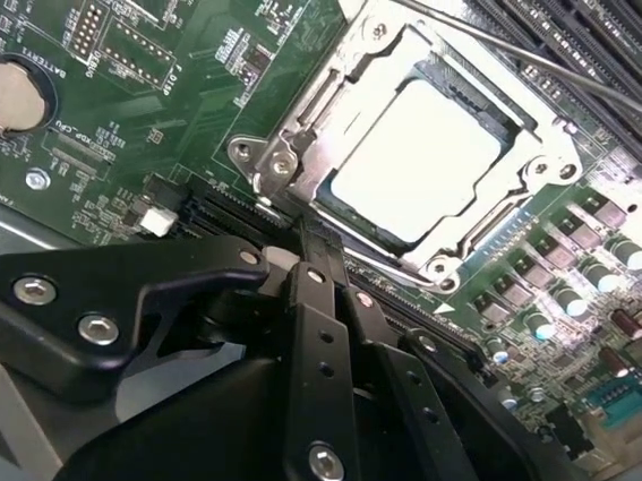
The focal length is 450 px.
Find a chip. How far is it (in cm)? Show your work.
Position in the image: (424, 162)
Endpoints: (374, 223), (464, 110)
Apparent size = sqrt((464 - 374)^2 + (223 - 110)^2) = 144 px
Real size: about 4.4 cm
Depth = focal length * real size / apparent size = 450 * 4.4 / 144 = 13.8 cm
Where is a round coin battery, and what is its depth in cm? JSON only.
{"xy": [11, 93], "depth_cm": 13.2}
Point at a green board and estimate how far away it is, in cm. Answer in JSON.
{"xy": [145, 102], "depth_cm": 13.9}
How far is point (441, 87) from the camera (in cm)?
13.4
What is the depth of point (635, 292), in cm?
18.1
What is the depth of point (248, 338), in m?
0.119
